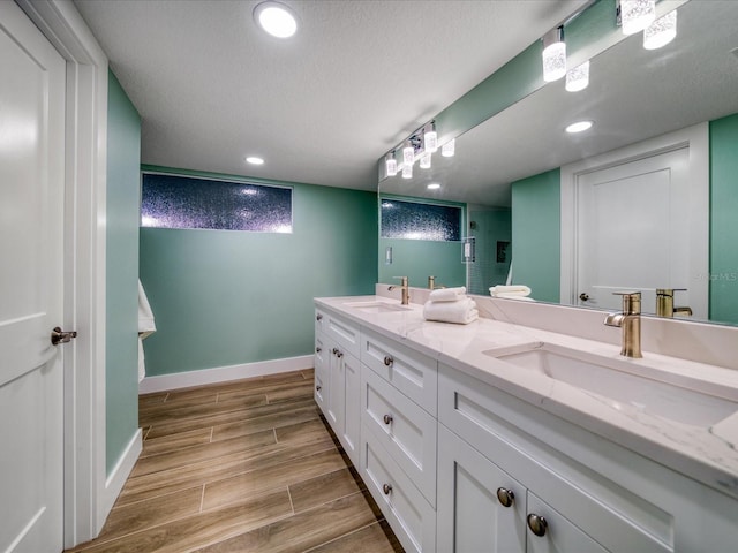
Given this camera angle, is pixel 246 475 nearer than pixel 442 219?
Yes

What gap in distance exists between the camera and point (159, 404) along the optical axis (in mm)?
2336

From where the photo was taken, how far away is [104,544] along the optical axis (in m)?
1.15

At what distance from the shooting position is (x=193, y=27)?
1104 mm

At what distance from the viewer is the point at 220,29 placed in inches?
43.9

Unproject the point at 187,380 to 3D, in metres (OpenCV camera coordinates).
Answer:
(-1.74, 1.00, 2.66)

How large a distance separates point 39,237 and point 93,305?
1.02 ft

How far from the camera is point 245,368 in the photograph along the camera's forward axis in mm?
2893

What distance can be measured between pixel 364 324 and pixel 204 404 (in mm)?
1875

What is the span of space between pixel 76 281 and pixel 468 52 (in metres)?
1.92

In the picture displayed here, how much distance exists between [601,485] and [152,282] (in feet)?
10.5

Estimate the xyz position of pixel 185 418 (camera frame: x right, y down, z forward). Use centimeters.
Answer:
(-140, 108, 212)

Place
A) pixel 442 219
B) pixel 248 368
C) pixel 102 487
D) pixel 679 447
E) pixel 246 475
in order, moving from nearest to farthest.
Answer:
pixel 679 447
pixel 102 487
pixel 246 475
pixel 442 219
pixel 248 368

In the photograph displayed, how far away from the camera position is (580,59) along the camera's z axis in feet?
3.53

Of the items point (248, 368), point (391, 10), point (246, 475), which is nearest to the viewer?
point (391, 10)

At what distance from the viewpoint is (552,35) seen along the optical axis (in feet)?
3.60

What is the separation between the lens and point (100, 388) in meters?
1.22

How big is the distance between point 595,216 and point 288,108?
166cm

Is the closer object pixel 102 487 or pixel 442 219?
pixel 102 487

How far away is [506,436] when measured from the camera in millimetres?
652

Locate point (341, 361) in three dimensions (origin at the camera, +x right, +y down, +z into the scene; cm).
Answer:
(-16, 51, 167)

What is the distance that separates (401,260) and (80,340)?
2.00 meters

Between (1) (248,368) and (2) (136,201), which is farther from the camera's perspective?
(1) (248,368)
